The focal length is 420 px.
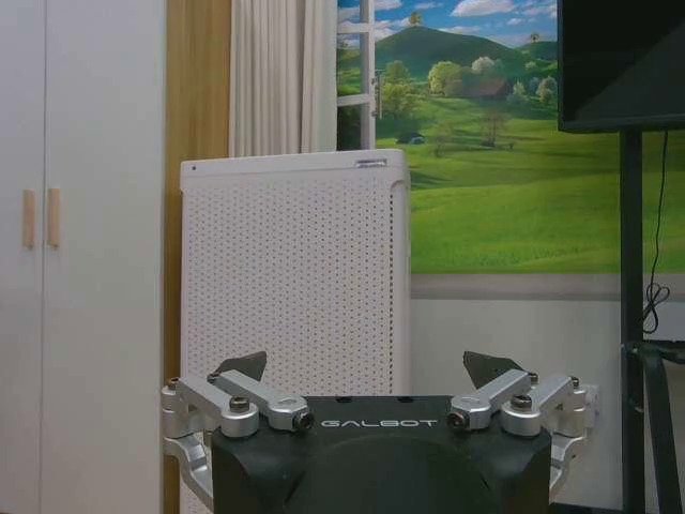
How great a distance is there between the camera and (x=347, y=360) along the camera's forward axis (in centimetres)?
95.0

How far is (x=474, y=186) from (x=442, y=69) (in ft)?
1.357

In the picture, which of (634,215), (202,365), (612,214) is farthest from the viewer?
(612,214)

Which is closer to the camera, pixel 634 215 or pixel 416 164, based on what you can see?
pixel 634 215

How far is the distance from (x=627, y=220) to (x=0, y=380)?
1.836 meters

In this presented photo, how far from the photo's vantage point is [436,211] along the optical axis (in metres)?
1.410

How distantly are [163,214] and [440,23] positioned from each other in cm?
109.3

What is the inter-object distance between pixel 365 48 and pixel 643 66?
2.754 feet

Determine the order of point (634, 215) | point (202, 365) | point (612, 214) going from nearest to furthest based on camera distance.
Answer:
1. point (202, 365)
2. point (634, 215)
3. point (612, 214)

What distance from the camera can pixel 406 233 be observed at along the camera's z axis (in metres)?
0.991

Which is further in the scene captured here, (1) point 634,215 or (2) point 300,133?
(2) point 300,133

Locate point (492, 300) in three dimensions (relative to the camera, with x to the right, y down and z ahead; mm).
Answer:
(483, 113, 1369)

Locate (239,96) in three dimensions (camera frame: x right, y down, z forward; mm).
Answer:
(-353, -567, 1405)

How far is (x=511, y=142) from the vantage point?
135.0 cm

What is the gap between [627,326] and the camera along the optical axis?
1147 mm

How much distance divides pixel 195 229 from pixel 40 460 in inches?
32.36

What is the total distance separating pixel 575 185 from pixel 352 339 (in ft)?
2.925

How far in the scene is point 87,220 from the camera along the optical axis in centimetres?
114.3

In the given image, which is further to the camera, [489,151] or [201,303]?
[489,151]

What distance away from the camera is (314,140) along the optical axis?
1350 millimetres

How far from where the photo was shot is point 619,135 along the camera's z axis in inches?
50.04

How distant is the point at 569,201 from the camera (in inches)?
51.56

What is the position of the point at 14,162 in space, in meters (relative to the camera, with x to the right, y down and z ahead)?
(-0.951, -0.300, 1.202)
